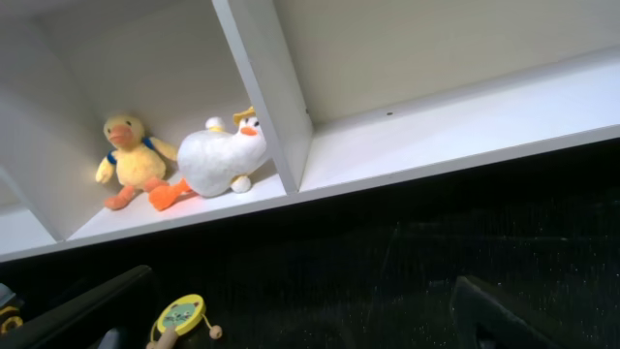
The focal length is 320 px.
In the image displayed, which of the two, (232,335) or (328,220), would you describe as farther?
(328,220)

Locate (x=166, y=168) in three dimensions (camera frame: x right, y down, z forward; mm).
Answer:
(-233, -16, 511)

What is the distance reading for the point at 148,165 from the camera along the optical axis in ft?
1.562

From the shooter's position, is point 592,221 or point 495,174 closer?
point 592,221

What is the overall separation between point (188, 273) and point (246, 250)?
7.8 cm

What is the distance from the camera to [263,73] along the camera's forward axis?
32.6 cm

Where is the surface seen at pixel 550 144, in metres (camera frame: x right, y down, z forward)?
(0.216, -0.030, 0.282)

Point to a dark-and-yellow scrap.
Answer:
[8, 315]

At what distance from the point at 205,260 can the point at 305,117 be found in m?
0.238

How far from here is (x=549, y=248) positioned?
27.9cm

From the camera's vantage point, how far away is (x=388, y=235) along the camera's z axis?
0.355m

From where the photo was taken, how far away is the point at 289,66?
0.437 m

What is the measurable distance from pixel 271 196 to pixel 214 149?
0.092m

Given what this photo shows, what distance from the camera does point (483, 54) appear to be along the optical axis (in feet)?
1.451

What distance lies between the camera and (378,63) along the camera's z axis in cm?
45.9

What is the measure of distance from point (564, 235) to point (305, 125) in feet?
1.030

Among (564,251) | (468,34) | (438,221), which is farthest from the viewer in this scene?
(468,34)

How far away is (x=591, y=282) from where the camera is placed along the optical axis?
24.4cm
